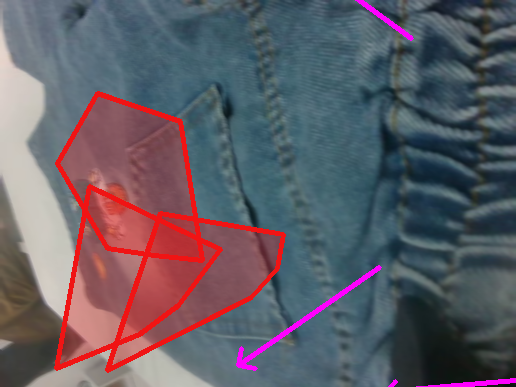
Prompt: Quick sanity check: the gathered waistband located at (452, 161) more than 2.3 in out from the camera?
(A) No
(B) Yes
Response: B

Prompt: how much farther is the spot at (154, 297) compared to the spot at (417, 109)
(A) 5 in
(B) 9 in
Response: B

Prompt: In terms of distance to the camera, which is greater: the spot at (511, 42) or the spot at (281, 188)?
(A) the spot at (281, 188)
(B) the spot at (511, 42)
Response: A

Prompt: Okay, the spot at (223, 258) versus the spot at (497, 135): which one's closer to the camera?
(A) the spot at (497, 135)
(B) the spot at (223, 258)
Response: A

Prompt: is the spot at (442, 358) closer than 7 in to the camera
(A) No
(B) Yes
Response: B

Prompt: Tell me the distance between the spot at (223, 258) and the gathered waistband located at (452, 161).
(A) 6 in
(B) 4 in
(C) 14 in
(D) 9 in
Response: A

